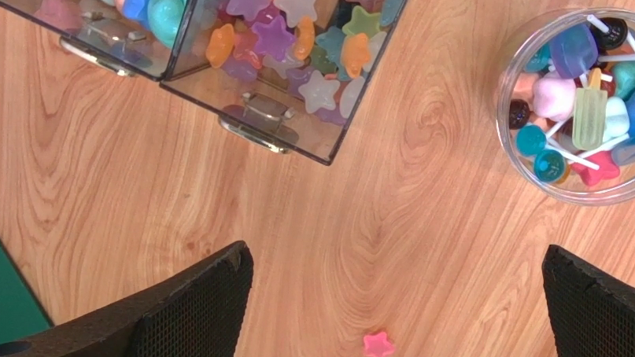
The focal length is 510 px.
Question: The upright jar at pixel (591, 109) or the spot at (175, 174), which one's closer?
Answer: The upright jar at pixel (591, 109) is closer.

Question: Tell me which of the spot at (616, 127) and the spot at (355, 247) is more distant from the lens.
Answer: The spot at (355, 247).

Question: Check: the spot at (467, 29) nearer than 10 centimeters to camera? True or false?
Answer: False

